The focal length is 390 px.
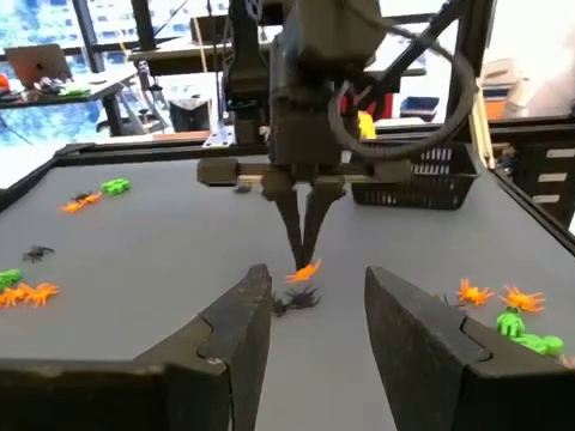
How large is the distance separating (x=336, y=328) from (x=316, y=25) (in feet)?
0.76

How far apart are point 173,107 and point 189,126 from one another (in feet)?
0.63

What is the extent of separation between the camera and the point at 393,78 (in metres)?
0.64

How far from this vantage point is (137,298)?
37.1 cm

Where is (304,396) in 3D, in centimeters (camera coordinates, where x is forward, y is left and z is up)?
(27.1, -1.2, -12.7)

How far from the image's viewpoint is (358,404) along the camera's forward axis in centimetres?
26.5

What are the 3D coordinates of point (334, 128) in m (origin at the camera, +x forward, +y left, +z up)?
(0.286, -0.034, 0.063)

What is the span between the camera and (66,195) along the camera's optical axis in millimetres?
591

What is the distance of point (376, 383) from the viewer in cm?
27.9

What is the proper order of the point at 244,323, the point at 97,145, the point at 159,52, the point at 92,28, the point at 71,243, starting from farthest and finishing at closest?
the point at 92,28, the point at 159,52, the point at 97,145, the point at 71,243, the point at 244,323

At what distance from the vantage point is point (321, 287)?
37.2 cm

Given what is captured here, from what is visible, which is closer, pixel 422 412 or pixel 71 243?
pixel 422 412

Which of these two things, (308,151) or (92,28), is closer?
(308,151)

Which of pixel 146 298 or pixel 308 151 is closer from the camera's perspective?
pixel 308 151

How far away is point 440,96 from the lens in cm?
322.3

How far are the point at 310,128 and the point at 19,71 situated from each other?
7.568 ft

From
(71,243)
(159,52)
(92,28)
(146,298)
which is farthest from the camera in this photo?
(92,28)

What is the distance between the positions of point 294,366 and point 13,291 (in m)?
0.30

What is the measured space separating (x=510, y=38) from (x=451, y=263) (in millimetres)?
3205

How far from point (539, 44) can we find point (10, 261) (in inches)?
138.46

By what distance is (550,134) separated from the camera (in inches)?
26.35

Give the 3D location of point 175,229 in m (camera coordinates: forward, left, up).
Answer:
(0.483, 0.141, -0.017)

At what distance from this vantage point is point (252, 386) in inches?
3.02
